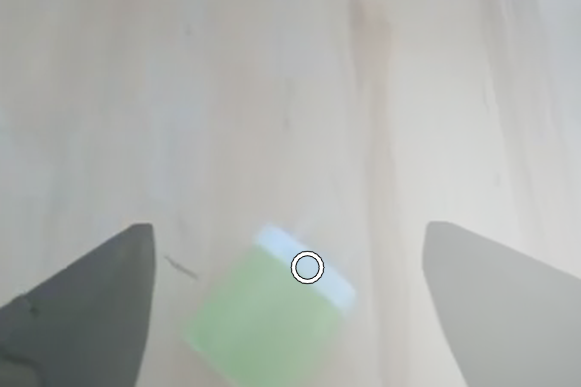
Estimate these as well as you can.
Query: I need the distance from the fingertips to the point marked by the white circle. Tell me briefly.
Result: Something like 2.4cm.
